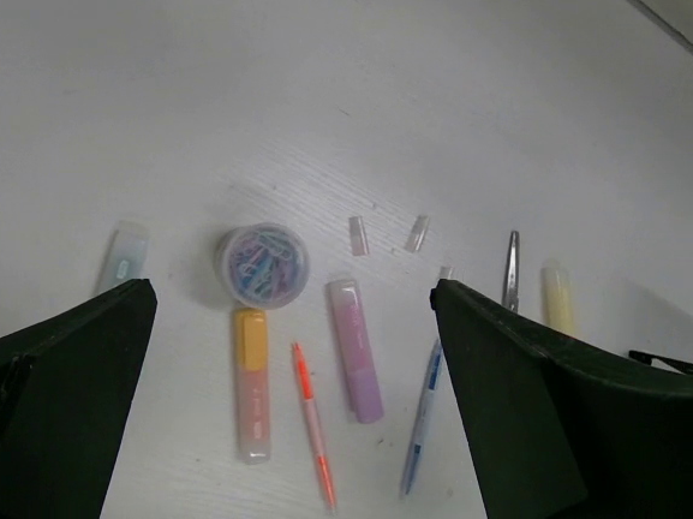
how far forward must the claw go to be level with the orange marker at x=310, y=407 About 48mm
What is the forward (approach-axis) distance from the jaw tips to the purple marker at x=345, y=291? About 125mm
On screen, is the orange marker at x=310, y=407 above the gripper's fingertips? No
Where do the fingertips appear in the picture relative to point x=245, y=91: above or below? Below
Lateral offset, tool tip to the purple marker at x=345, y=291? Right: 33mm
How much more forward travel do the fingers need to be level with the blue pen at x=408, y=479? About 10mm
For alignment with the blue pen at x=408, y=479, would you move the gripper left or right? Right
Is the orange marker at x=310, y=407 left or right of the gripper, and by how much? Right: 5mm
